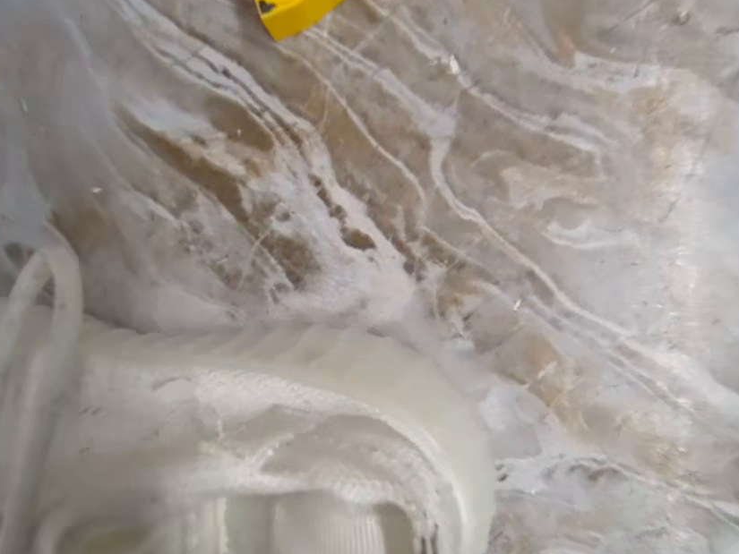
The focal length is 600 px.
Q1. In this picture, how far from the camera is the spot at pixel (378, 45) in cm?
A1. Depth: 16.8 centimeters.

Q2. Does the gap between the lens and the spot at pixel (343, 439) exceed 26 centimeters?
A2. no

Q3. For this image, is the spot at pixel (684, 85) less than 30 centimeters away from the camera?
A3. yes

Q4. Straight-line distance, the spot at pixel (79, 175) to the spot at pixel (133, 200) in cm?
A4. Roughly 1.6 centimeters in a straight line.

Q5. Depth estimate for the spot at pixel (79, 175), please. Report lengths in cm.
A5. 17.4 centimeters.

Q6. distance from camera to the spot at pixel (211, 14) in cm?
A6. Around 17.1 centimeters.

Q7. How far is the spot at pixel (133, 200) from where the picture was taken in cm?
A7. The spot at pixel (133, 200) sits about 17.3 centimeters away.

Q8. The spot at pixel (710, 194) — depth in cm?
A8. 16.3 centimeters.

